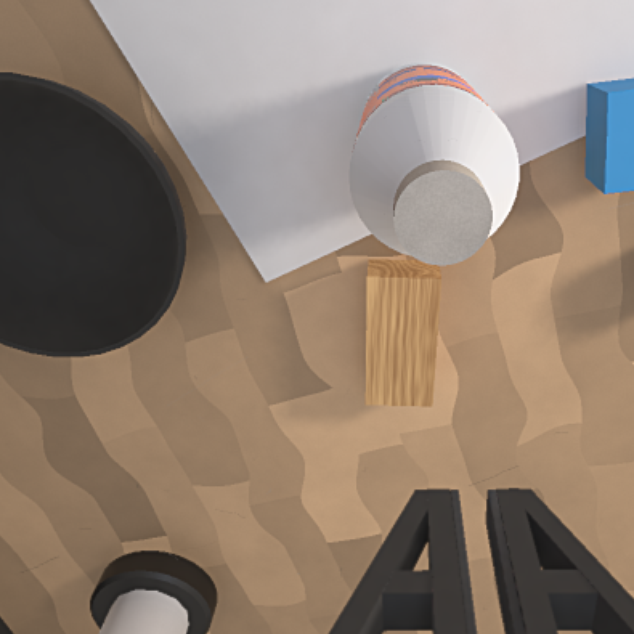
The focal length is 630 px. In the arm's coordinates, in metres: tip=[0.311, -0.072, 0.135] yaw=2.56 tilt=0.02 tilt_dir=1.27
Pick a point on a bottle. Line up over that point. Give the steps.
Bottle: pixel (438, 188)
Where the gripper would land: (429, 234)
Gap right in the image ~ 0.003 m
Gap up in the image ~ 0.014 m
Image right, in the arm's axes = (cos(yaw), sin(yaw)) = (cos(2.56), sin(2.56)) = (-0.836, 0.549)
Image up, in the arm's axes = (-sin(yaw), cos(yaw)) = (-0.549, -0.836)
Move = gap right * image right + gap up * image up = 0.003 * (-0.836, 0.549) + 0.014 * (-0.549, -0.836) = (-0.010, -0.010) m
Goal = tip + move = (0.311, -0.072) + (-0.010, -0.010) = (0.301, -0.082) m
Length of the move = sqrt((-0.010)**2 + (-0.010)**2) = 0.014 m
Already lined up (within 0.02 m)? 0.014 < 0.02, so yes
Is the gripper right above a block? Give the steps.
Block: pixel (402, 333)
Where the gripper would land: (429, 234)
Gap right in the image ~ -0.007 m
Gap up in the image ~ -0.105 m
Image right, in the arm's axes = (cos(yaw), sin(yaw)) = (cos(2.56), sin(2.56)) = (-0.836, 0.549)
Image up, in the arm's axes = (-sin(yaw), cos(yaw)) = (-0.549, -0.836)
Move = gap right * image right + gap up * image up = -0.007 * (-0.836, 0.549) + (-0.105) * (-0.549, -0.836) = (0.063, 0.084) m
Goal = tip + move = (0.311, -0.072) + (0.063, 0.084) = (0.374, 0.012) m
Length of the move = sqrt(0.063**2 + 0.084**2) = 0.105 m
Lined up (within 0.02 m)? 0.105 >= 0.02, so no
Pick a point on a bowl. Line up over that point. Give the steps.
Bowl: pixel (32, 214)
Where the gripper would land: (429, 234)
Gap right in the image ~ -0.210 m
Gap up in the image ~ -0.041 m, after correcting for the viewing angle (in raw pixels, the point is above the landing spot)
Image right, in the arm's axes = (cos(yaw), sin(yaw)) = (cos(2.56), sin(2.56)) = (-0.836, 0.549)
Image up, in the arm's axes = (-sin(yaw), cos(yaw)) = (-0.549, -0.836)
Move = gap right * image right + gap up * image up = -0.210 * (-0.836, 0.549) + (-0.041) * (-0.549, -0.836) = (0.198, -0.081) m
Goal = tip + move = (0.311, -0.072) + (0.198, -0.081) = (0.509, -0.153) m
Length of the move = sqrt(0.198**2 + (-0.081)**2) = 0.214 m
Already lined up (within 0.02 m)? 0.214 >= 0.02, so no
